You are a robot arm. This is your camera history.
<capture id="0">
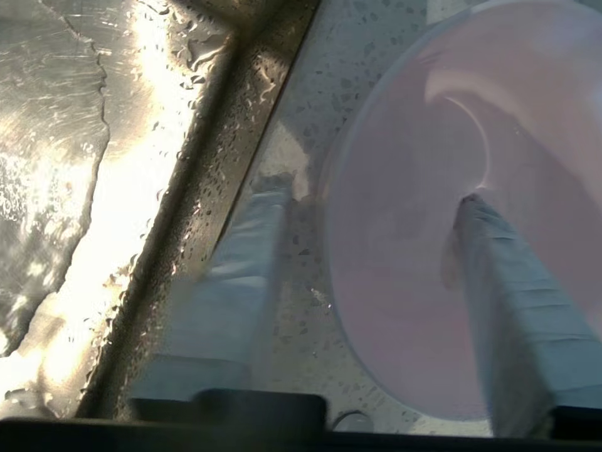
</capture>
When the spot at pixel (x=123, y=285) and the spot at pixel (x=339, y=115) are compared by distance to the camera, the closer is the spot at pixel (x=339, y=115).
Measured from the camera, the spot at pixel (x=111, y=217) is thirty-four centimetres away.
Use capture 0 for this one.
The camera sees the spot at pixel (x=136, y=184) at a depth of thirty-four centimetres.
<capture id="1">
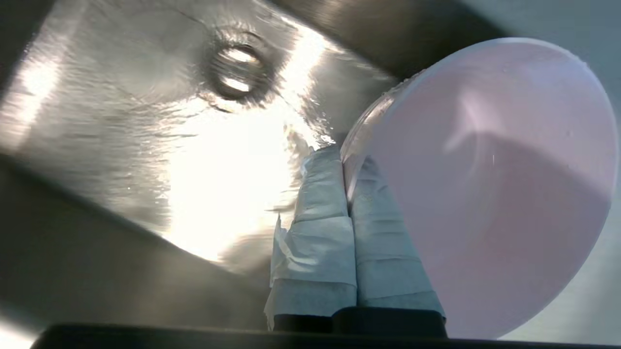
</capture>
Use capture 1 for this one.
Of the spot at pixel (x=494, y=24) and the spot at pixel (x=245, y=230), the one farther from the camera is the spot at pixel (x=245, y=230).
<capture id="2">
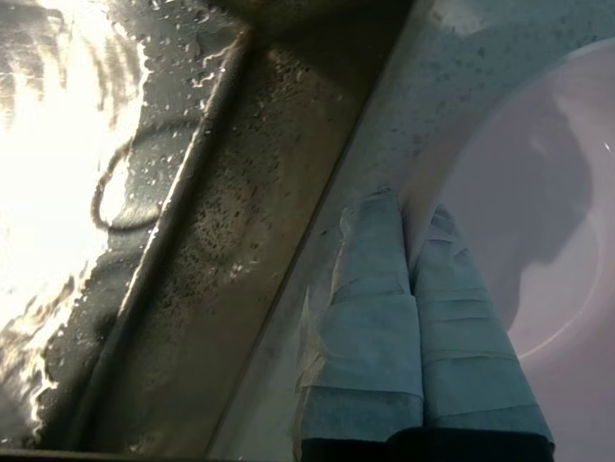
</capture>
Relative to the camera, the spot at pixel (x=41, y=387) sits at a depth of thirty-six centimetres.
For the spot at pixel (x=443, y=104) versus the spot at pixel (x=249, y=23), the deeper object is the spot at pixel (x=249, y=23).
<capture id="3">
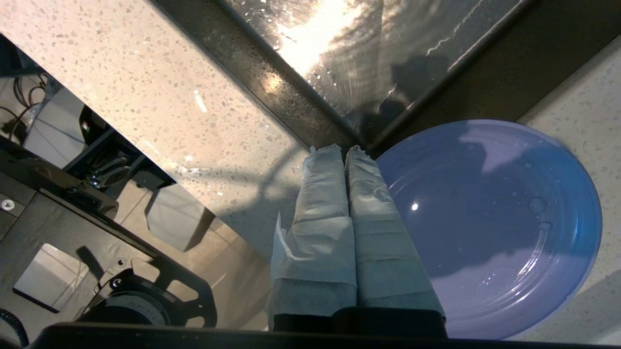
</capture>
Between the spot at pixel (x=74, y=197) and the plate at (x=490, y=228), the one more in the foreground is the plate at (x=490, y=228).
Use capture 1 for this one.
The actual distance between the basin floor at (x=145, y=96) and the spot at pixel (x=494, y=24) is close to forty-three centimetres.
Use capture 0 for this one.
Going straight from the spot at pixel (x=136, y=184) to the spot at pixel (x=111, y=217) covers three centimetres.
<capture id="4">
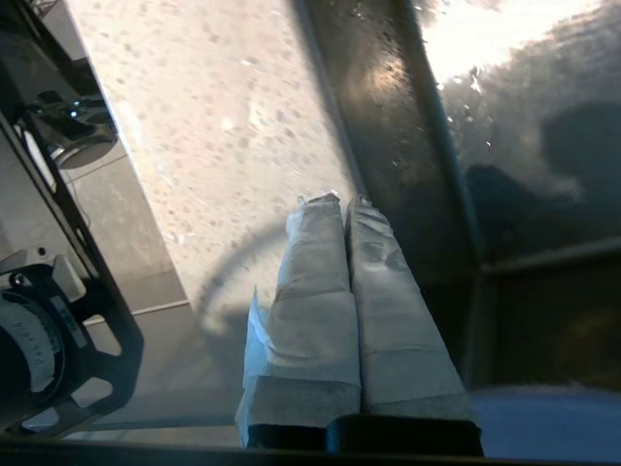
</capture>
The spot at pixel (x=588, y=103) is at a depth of thirty-two centimetres.
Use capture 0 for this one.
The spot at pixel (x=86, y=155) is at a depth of thirty-three centimetres.
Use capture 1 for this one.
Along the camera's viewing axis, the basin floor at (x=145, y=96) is forty-five centimetres out.
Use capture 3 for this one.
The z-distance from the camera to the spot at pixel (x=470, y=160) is twenty-three centimetres.
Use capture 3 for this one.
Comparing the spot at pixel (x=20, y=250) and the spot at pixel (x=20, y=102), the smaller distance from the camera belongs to the spot at pixel (x=20, y=250).
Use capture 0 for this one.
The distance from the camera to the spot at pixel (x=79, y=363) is thirty-five centimetres.
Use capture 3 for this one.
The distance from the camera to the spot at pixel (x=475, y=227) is twenty-five centimetres.
